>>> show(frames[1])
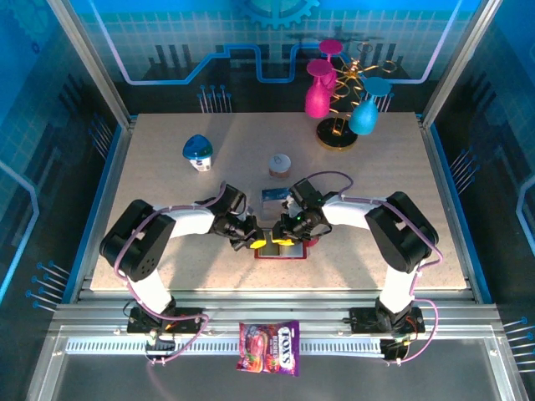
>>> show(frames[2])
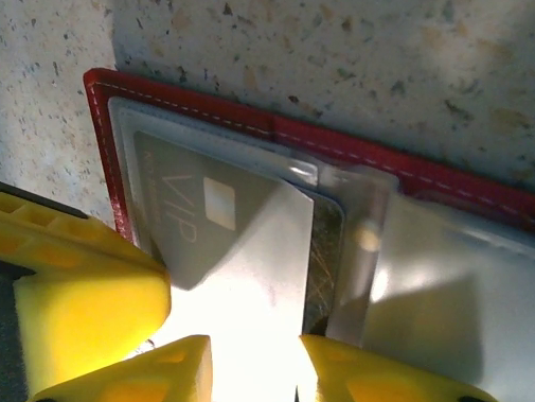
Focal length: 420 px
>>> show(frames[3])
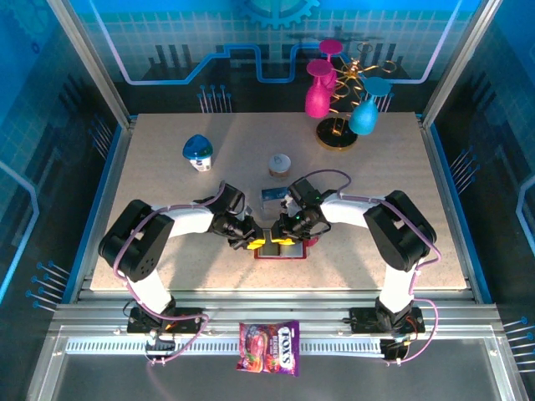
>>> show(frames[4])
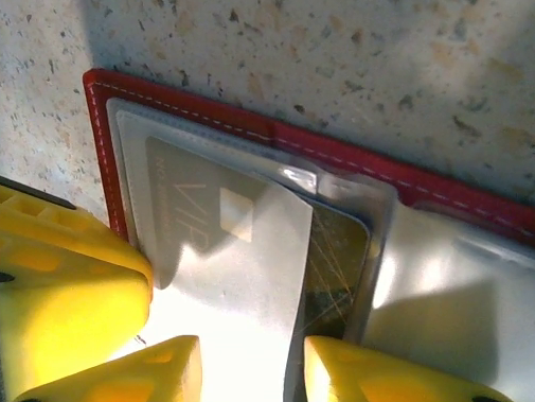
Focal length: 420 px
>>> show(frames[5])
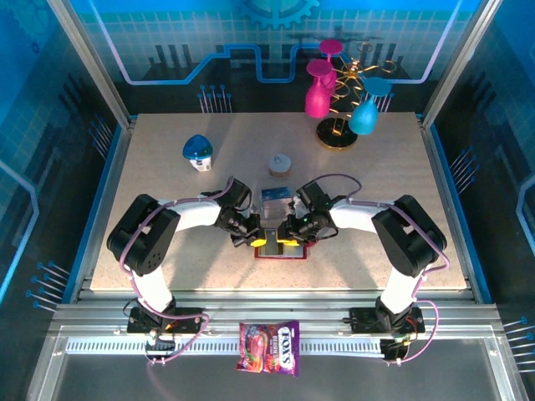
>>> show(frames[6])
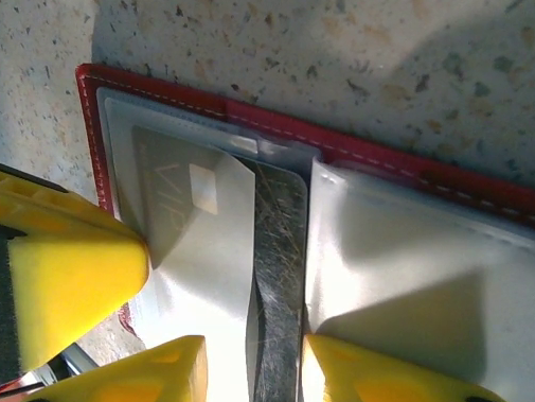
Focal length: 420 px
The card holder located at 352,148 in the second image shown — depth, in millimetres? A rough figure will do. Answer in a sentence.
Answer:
Looking through the camera, the card holder located at 352,148 in the second image shown is about 70 millimetres away.
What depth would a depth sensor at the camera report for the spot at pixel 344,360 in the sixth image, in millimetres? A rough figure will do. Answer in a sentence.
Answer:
Measured from the camera, the spot at pixel 344,360 in the sixth image is 77 millimetres away.
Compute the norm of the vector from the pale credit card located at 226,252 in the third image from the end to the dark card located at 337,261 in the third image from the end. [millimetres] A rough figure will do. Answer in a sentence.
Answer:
The direct distance between the pale credit card located at 226,252 in the third image from the end and the dark card located at 337,261 in the third image from the end works out to 30 millimetres.
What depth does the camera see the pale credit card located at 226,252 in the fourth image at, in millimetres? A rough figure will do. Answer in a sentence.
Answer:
From the lens, the pale credit card located at 226,252 in the fourth image is about 96 millimetres away.
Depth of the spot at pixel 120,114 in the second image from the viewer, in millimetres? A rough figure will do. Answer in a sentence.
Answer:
Seen from the camera, the spot at pixel 120,114 in the second image lies at a depth of 97 millimetres.
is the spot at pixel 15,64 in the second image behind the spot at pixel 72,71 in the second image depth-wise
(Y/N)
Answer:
Y
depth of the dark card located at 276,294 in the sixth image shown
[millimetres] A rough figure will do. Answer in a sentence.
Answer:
The distance between the lens and the dark card located at 276,294 in the sixth image shown is 93 millimetres.
